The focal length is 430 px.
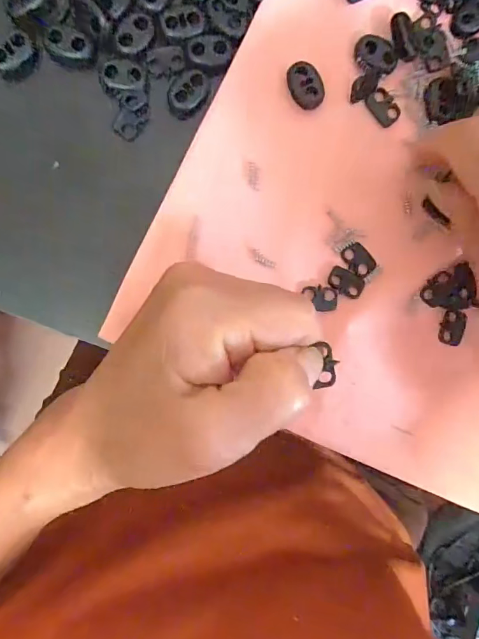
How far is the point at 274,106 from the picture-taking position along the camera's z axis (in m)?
0.204

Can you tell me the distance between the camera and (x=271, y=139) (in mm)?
205

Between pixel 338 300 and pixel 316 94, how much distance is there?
0.098m

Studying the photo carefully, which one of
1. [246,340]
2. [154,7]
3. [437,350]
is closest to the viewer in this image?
[246,340]

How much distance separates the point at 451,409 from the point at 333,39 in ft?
0.636

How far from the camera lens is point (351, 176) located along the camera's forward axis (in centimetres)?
20.9

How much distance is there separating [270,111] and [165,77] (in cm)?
5.1

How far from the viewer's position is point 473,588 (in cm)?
52.5

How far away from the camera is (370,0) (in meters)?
0.202

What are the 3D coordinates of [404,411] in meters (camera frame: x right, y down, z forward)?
(0.085, 0.047, 0.220)

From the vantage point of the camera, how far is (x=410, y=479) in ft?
0.722

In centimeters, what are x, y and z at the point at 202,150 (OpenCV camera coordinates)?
(-1.7, -8.0, 20.2)

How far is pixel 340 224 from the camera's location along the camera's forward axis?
21.1cm

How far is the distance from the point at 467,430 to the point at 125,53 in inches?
9.93

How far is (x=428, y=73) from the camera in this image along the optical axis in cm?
20.9

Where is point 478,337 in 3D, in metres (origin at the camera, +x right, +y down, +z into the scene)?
(0.126, 0.009, 0.224)

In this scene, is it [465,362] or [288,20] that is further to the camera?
[465,362]

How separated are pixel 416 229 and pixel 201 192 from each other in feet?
0.359

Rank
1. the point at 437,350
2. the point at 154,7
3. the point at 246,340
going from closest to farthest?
the point at 246,340 → the point at 154,7 → the point at 437,350

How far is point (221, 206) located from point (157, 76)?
66 millimetres

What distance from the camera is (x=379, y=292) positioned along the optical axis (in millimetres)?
215

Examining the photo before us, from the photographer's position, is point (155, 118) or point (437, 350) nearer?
point (155, 118)

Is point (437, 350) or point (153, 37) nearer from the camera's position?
point (153, 37)
